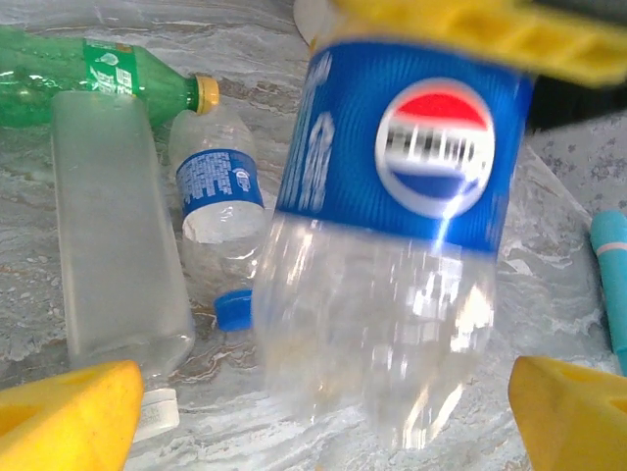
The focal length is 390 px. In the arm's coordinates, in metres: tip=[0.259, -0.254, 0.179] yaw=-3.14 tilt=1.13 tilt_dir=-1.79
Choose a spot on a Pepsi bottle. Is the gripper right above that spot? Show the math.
Pepsi bottle: at (392, 255)
Where the gripper would land: (202, 457)
Error right in the picture ≈ 0.004 m
Error up in the picture ≈ 0.021 m
Picture right, in the arm's axes = (cos(yaw), sin(yaw)) = (cos(-3.14), sin(-3.14)) = (-1.000, -0.002)
Picture up, in the arm's axes = (-sin(yaw), cos(yaw)) = (0.002, -1.000)
Move = error right × picture right + error up × picture up = 0.004 × (-1.000, -0.002) + 0.021 × (0.002, -1.000) = (-0.004, -0.021) m
Target = tip + move = (0.259, -0.254) + (-0.004, -0.021) = (0.255, -0.275) m
Distance to move = √((-0.004)² + (-0.021)²) = 0.021 m
Lined up (within 0.02 m)? 0.021 ≥ 0.02, so no
